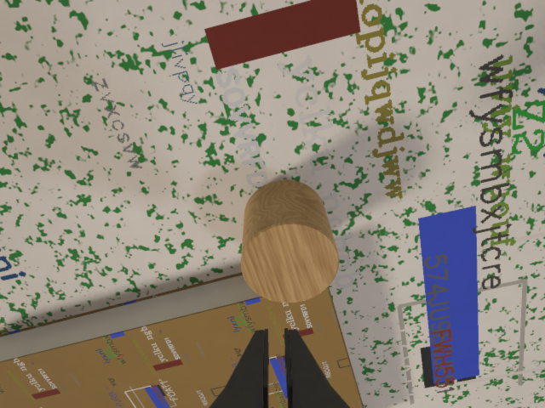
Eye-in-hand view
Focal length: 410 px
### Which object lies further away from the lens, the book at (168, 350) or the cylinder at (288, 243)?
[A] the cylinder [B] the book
B

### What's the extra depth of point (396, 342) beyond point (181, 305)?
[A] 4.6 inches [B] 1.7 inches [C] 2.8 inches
B

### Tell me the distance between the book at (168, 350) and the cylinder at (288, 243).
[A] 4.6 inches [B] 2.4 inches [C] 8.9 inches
A

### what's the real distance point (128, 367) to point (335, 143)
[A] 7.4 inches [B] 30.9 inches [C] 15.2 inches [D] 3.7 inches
A

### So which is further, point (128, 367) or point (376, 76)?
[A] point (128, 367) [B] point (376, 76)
A

